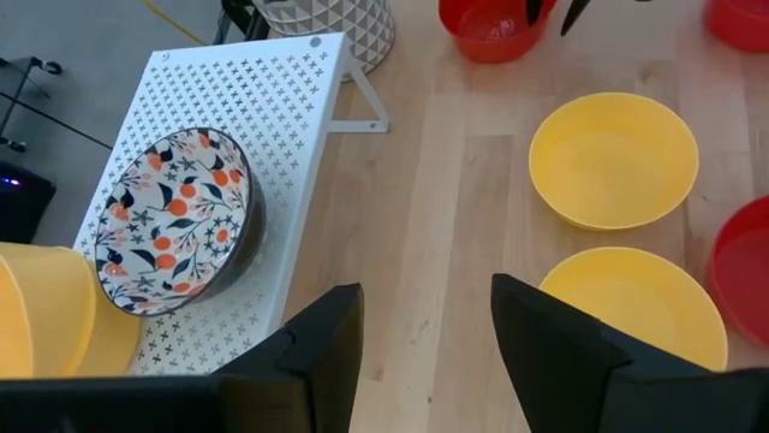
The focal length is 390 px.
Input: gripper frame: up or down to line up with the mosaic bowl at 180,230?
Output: down
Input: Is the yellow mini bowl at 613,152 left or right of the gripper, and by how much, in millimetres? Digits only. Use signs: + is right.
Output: 196
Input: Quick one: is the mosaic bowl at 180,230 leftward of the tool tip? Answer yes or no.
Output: Yes
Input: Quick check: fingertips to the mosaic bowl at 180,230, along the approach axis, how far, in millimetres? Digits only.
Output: 160
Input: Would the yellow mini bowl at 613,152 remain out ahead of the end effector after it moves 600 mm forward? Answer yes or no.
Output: No
